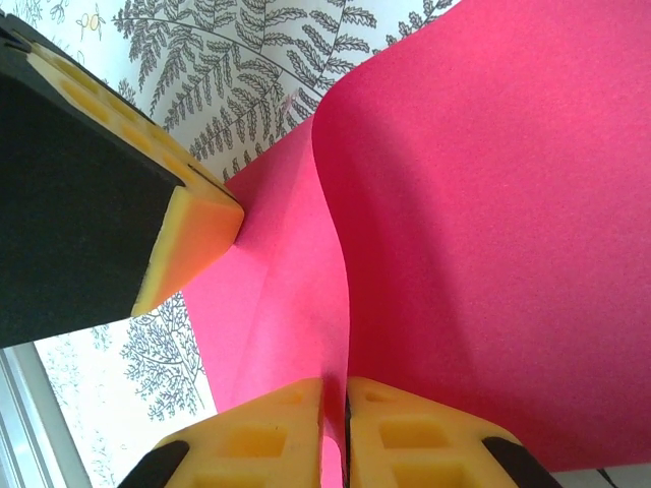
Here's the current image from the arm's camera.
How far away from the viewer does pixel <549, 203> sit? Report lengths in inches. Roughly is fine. The depth is 3 in.
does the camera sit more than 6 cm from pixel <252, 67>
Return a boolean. True
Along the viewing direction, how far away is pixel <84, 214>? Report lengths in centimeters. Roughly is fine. Looks like 8 cm.
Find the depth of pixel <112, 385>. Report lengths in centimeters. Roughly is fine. Roughly 17 cm.
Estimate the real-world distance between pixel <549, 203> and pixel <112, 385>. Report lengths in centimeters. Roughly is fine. Somewhere around 17 cm.
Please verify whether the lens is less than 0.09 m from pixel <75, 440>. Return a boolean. False
